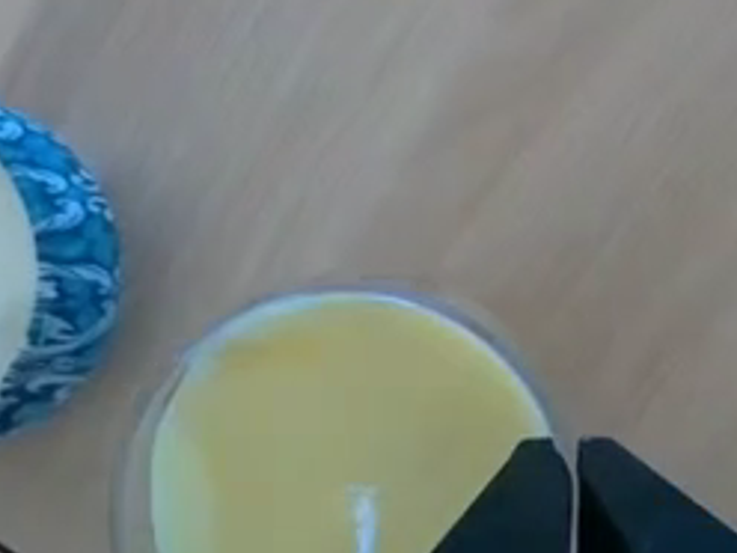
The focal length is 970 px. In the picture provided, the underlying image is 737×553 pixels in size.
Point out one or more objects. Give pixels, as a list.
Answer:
- yellow candle [310, 468]

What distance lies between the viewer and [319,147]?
7.26 inches

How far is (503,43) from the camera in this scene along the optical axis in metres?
0.18

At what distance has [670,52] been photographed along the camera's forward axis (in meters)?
0.17

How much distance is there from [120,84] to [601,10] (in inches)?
3.63

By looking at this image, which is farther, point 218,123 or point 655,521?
point 218,123

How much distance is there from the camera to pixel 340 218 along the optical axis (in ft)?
0.60

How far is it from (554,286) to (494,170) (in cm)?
2.4

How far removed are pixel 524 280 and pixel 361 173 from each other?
0.04 m

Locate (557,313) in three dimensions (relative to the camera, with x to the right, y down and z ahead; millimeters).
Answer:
(35, 7, 176)

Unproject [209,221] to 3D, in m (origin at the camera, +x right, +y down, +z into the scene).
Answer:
(-0.029, -0.010, 0.188)

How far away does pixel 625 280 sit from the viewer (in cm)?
17.4

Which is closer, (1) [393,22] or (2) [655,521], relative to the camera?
(2) [655,521]

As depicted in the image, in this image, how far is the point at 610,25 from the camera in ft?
0.58

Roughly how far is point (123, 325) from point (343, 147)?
0.178 ft

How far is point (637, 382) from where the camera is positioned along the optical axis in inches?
6.83

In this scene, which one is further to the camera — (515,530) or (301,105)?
(301,105)

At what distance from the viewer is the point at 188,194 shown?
0.19 m
